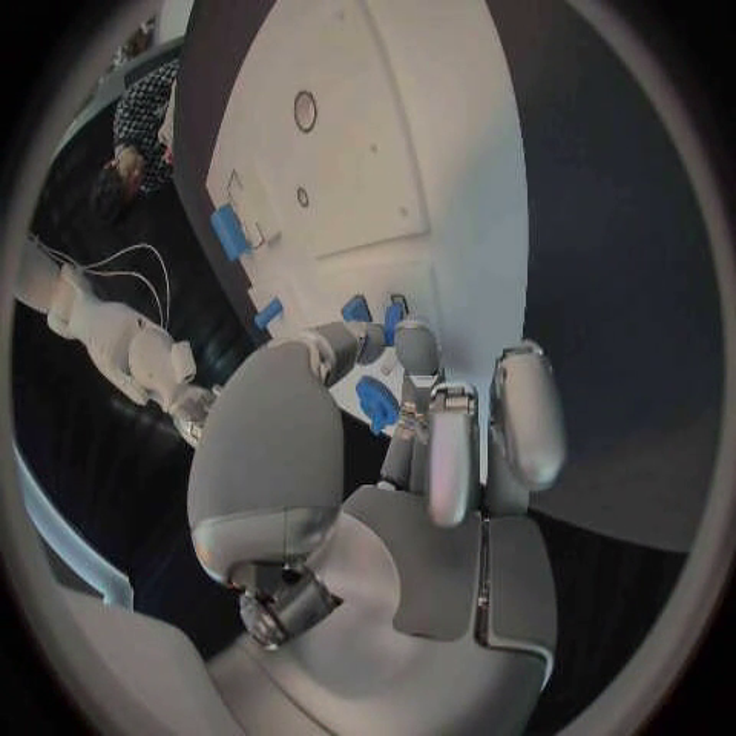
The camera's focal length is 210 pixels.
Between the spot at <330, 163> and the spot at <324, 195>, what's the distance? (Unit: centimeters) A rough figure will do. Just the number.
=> 2
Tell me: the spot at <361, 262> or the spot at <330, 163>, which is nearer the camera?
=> spot at <330, 163>
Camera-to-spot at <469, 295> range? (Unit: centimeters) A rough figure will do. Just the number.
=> 11
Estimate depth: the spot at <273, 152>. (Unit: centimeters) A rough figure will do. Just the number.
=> 12
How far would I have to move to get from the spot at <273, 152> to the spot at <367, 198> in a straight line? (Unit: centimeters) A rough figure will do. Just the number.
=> 10
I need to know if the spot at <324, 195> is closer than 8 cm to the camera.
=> Nope.
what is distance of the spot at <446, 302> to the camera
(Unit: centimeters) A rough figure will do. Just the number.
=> 12
